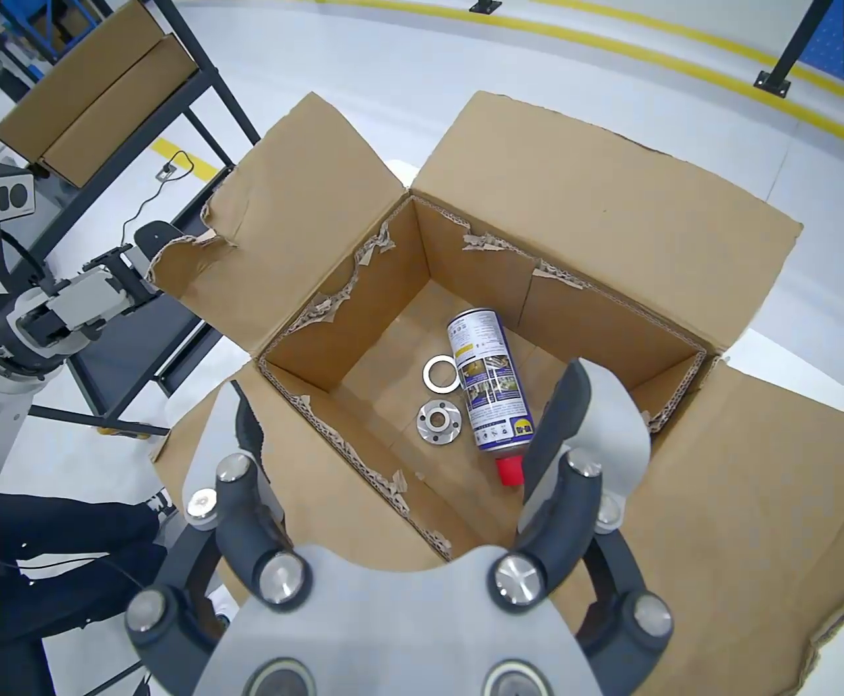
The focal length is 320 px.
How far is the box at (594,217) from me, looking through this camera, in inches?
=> Somewhere near 10.1in.
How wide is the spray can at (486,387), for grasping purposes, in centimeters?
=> 6.2cm or so.
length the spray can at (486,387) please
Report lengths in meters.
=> About 0.191m, I think.
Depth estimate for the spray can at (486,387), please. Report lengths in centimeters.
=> Its depth is about 33.8cm.
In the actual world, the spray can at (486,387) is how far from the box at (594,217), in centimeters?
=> Roughly 18.8cm.
